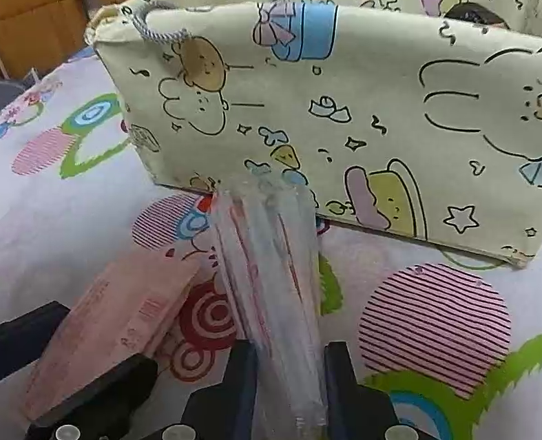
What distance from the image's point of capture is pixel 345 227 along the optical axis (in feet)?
0.61

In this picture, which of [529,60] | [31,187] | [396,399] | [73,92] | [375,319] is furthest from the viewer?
[73,92]

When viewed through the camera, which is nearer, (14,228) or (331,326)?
(331,326)

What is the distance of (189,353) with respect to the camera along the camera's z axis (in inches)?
6.02

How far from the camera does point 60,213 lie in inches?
9.01

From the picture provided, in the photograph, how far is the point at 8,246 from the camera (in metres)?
0.22

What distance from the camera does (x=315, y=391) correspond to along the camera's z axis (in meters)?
0.11

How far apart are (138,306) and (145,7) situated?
140mm

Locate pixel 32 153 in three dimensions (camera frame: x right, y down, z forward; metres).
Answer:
(-0.185, -0.054, 0.289)

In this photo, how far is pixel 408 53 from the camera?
0.12 m

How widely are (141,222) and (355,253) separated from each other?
0.11 metres

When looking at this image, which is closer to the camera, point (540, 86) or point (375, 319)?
point (540, 86)

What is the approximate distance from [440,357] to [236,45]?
5.11 inches

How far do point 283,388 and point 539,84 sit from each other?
0.12m

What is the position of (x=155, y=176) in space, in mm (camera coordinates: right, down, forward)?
(-61, -23, 219)

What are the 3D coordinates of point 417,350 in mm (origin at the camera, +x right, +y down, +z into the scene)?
(52, 46, 140)

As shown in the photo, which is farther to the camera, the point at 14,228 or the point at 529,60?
the point at 14,228

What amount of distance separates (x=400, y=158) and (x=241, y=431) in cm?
10.6

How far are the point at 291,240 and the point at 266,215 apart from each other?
1.2 centimetres

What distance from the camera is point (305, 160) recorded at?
16.5 centimetres

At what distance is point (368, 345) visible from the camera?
0.14m

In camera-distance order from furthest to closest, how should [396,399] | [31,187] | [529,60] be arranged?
1. [31,187]
2. [396,399]
3. [529,60]

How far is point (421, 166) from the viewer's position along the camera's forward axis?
143mm
